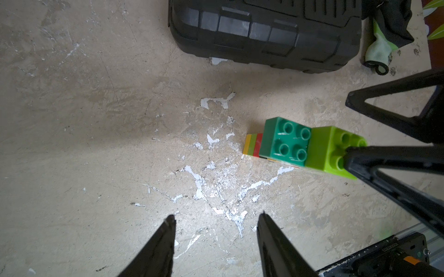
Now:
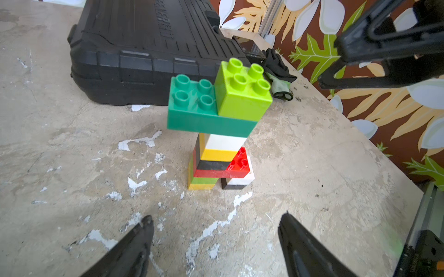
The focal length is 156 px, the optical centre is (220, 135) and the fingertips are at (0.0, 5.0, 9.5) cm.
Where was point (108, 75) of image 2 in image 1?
[204, 37]
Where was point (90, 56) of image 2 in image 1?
[192, 16]
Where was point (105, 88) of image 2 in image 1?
[197, 47]
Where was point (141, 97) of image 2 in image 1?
[225, 55]
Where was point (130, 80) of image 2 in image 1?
[222, 43]
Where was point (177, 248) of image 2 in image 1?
[233, 190]
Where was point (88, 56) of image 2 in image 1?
[191, 15]
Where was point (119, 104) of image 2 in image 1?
[202, 56]
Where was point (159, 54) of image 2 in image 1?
[259, 12]
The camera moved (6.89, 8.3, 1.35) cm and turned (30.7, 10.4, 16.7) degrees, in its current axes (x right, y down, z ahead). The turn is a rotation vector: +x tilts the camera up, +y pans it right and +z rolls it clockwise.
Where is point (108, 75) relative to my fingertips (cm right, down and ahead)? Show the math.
Match in image 1: (204, 37)
Lens distortion: small
With the camera's turn undone = (204, 37) rotated by (-30.7, -10.4, -16.7) degrees = (165, 140)
Parallax in y = 140 - 75 = 65 px
Pixels from centre = 140 - 135 = 5 px
Depth = (focal length * move down - pixels from centre * move ahead) / parallax = (156 * 8.3 - 5 * 1.35) / 65 = (1294.8 - 6.75) / 65 = 1288.05 / 65 = 19.8 cm
Right of the camera: about -14.2 cm
Down from the camera: about -7.1 cm
From the fingertips = (right, down, depth) - fingertips = (-14.2, -7.1, 19.8) - (0.0, 5.0, 9.5) = (-14.2, -12.1, 10.3) cm
Between the fingers? no
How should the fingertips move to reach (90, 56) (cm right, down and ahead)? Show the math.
Match in image 1: (192, 16)
Lens distortion: small
With the camera's turn undone = (192, 16) rotated by (-30.7, -10.4, -16.7) degrees = (152, 127)
Parallax in y = 127 - 56 = 71 px
Pixels from centre = 127 - 135 = -8 px
Depth = (focal length * move down - pixels from centre * move ahead) / parallax = (156 * 8.3 - (-8) * 1.35) / 71 = (1294.8 - (-10.8)) / 71 = 1305.6 / 71 = 18.4 cm
Right of the camera: about -15.4 cm
Down from the camera: about -8.7 cm
From the fingertips = (right, down, depth) - fingertips = (-15.4, -8.7, 18.4) - (0.0, 5.0, 9.5) = (-15.4, -13.7, 8.9) cm
Between the fingers? no
